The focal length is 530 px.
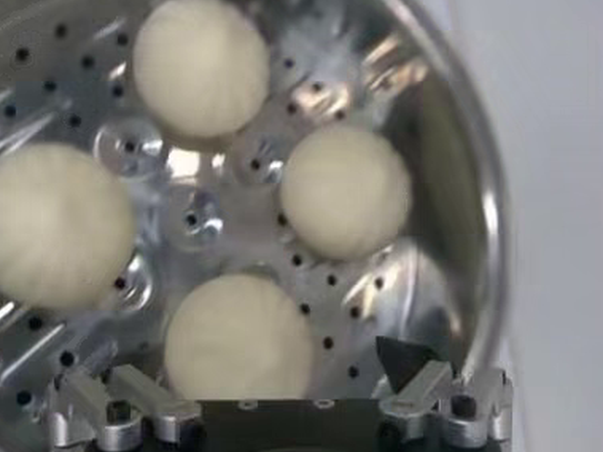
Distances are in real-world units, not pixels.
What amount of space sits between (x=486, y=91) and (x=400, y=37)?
32.2cm

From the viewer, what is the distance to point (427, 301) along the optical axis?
296mm

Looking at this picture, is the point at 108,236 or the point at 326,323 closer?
the point at 108,236

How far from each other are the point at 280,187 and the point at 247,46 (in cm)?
7.8

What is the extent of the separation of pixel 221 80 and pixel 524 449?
17.84 inches

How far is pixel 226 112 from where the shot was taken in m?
0.273

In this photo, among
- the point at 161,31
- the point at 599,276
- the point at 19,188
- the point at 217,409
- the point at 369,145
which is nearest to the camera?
the point at 217,409

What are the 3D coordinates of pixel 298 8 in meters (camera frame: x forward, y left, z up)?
(0.313, 0.003, 0.129)

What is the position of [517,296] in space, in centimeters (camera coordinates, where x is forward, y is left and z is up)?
(52.1, -20.5, -6.8)

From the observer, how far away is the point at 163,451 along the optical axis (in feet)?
0.462

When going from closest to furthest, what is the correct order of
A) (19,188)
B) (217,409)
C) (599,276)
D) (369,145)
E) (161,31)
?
(217,409)
(19,188)
(161,31)
(369,145)
(599,276)

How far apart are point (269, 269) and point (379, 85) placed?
12.8cm

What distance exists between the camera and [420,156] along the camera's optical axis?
30.9 cm

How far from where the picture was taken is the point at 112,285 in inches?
9.58

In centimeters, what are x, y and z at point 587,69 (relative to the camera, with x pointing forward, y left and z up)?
(50.5, -26.0, 14.3)

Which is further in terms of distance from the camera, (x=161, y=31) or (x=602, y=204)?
(x=602, y=204)

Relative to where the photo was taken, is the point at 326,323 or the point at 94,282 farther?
the point at 326,323

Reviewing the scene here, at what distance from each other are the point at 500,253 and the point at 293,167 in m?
0.116

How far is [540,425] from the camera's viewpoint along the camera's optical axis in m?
0.513

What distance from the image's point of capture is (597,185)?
50.5 cm

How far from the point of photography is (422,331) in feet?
0.954

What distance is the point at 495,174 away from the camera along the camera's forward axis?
11.09 inches

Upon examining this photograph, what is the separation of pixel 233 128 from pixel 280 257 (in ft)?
0.254
